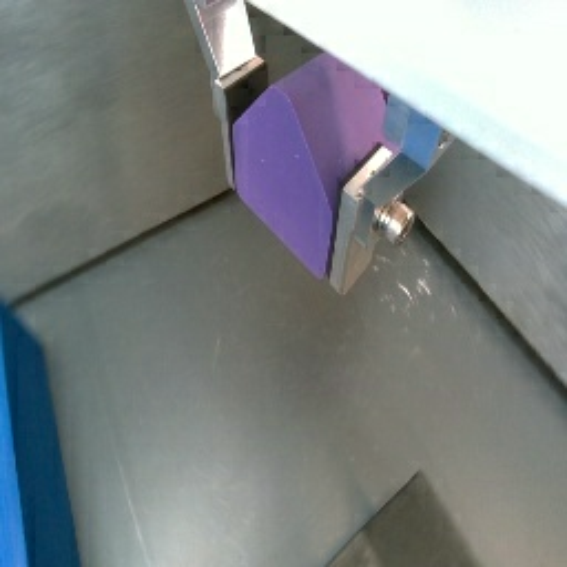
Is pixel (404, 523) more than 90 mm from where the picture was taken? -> yes
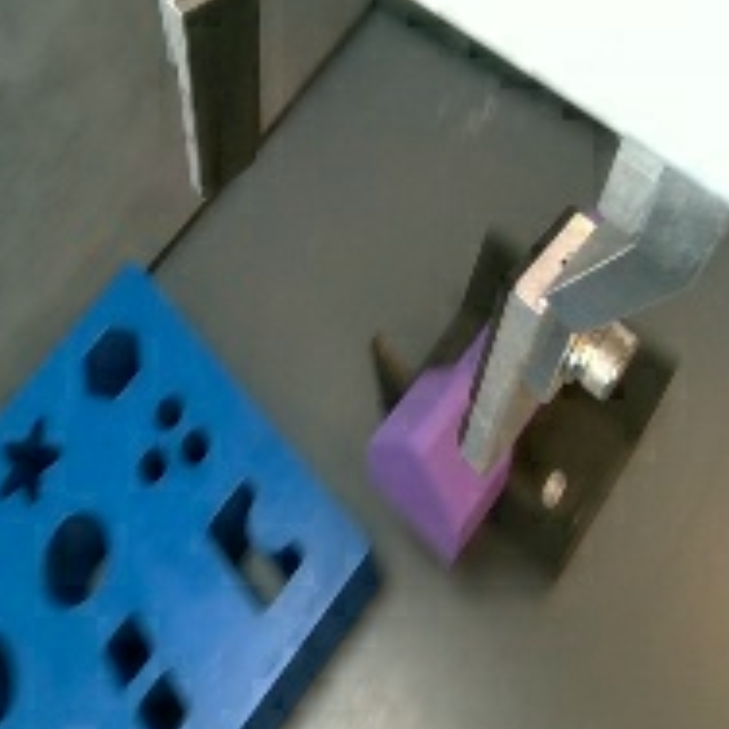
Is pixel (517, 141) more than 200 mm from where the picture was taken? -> yes
